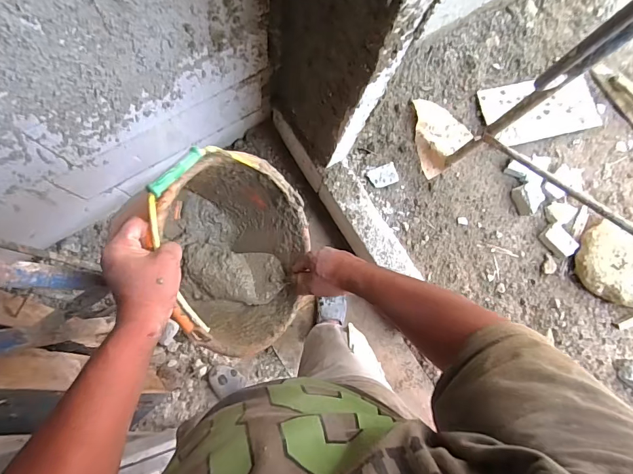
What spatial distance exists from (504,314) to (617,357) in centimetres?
42.5

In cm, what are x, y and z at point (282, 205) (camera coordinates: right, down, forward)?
(-5.7, -5.3, 63.0)

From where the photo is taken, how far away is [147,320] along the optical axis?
38.6 cm

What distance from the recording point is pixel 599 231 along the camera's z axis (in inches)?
55.55

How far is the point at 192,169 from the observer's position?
46.1 cm

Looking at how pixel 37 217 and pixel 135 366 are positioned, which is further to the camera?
pixel 37 217

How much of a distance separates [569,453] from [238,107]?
108.7cm

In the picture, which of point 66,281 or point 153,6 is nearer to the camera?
point 66,281

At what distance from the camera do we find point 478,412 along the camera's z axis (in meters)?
0.307

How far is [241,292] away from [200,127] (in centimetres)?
62.9

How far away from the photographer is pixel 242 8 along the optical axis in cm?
75.2

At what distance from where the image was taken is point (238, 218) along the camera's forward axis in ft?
2.293

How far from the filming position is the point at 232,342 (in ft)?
1.895

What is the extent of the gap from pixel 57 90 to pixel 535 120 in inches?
62.62

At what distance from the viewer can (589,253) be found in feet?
4.529

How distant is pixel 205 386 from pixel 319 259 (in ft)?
2.927

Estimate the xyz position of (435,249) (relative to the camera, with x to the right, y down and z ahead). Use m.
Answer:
(0.447, 0.048, 1.422)

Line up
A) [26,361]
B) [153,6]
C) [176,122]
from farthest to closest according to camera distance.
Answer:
[176,122]
[26,361]
[153,6]

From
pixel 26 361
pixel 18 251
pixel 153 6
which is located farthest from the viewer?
pixel 18 251

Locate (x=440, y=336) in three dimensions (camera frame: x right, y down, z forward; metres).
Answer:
(0.144, 0.117, 0.442)

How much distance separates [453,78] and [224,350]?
1.431 m

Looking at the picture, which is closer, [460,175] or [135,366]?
[135,366]

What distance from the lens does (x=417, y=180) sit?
1.443m
